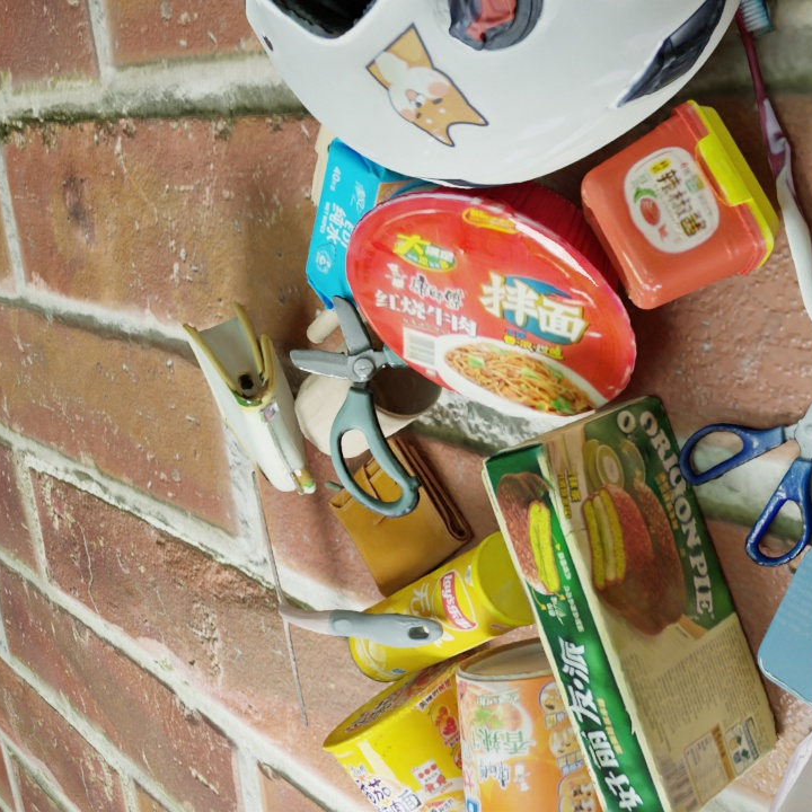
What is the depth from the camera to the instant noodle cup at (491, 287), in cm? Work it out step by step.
Edges: (351, 299), (622, 299)
Physical span across the line of sight ≈ 17.1 cm
Apparent span = 622 - 351 = 271 px
Focal length ≈ 1030 px
Depth = focal length * physical span / apparent span = 1030 * 17.1 / 271 = 65.0 cm
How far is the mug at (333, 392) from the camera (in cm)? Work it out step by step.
Edges: (307, 326), (429, 413)
Physical span across the line of sight ≈ 11.9 cm
Apparent span = sqrt((429 - 307)^2 + (413 - 326)^2) = 150 px
Depth = focal length * physical span / apparent span = 1030 * 11.9 / 150 = 81.7 cm
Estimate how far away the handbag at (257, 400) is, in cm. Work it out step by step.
Edges: (234, 306), (316, 490)
Physical span across the line of sight ≈ 17.5 cm
Apparent span = sqrt((316 - 234)^2 + (490 - 306)^2) = 201 px
Depth = focal length * physical span / apparent span = 1030 * 17.5 / 201 = 89.7 cm
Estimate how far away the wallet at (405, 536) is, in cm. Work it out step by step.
Edges: (365, 463), (431, 570)
Physical span across the line of sight ≈ 10.8 cm
Apparent span = sqrt((431 - 365)^2 + (570 - 463)^2) = 126 px
Depth = focal length * physical span / apparent span = 1030 * 10.8 / 126 = 88.3 cm
